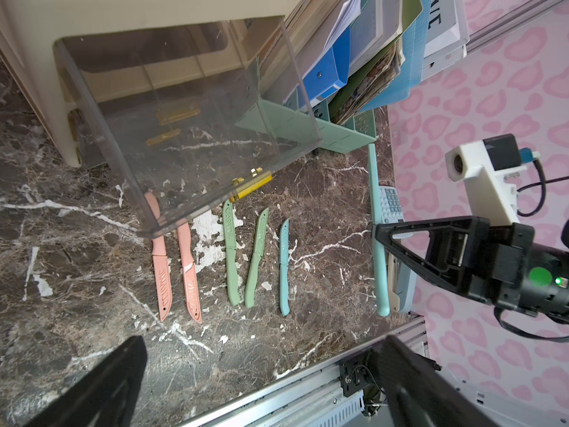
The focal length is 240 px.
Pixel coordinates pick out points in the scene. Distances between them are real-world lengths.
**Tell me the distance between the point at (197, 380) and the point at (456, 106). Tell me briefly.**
0.935 m

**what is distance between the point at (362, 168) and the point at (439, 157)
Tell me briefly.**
Best guess: 0.296 m.

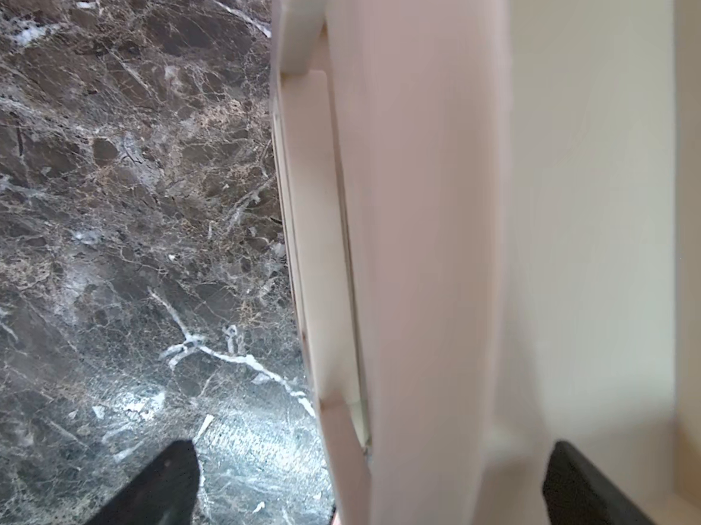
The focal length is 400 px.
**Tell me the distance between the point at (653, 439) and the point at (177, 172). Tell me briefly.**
0.293 m

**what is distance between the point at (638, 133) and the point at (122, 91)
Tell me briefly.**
Best guess: 0.299 m.

